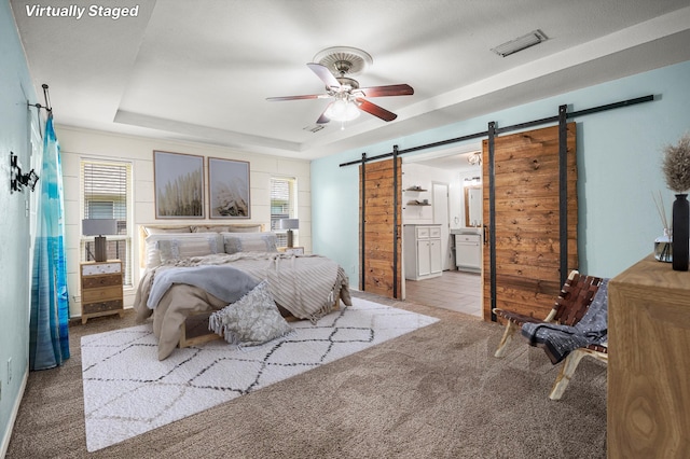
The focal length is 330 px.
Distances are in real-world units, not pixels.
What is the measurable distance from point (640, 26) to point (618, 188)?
1352mm

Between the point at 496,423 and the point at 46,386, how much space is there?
3159mm

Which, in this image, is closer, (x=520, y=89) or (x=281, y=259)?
(x=520, y=89)

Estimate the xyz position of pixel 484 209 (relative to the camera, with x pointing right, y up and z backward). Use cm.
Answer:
(175, 25, -415)

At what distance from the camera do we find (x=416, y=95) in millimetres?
3914

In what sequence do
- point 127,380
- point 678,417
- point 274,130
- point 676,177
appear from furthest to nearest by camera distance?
point 274,130 > point 127,380 > point 676,177 > point 678,417

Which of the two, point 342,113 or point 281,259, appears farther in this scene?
point 281,259

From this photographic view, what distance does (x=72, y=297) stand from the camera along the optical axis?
439 cm

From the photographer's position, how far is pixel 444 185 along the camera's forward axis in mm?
8227

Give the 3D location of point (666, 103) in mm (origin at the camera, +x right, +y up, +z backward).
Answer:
(2800, 1093, -2883)

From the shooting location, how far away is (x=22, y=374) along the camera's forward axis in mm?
2326

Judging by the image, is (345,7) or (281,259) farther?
(281,259)

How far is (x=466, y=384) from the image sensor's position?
2.44 meters

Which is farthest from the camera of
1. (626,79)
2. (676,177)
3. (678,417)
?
(626,79)

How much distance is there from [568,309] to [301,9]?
3194 millimetres

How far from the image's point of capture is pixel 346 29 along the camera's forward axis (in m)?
2.57

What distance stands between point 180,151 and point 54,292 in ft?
9.97

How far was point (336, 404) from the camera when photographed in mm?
2189

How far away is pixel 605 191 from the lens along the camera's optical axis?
3.22 meters

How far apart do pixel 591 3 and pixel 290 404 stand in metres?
3.44

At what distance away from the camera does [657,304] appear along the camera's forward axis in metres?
0.93

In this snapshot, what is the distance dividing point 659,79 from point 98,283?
638cm

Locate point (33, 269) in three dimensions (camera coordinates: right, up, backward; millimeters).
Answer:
(-2558, -332, -2725)
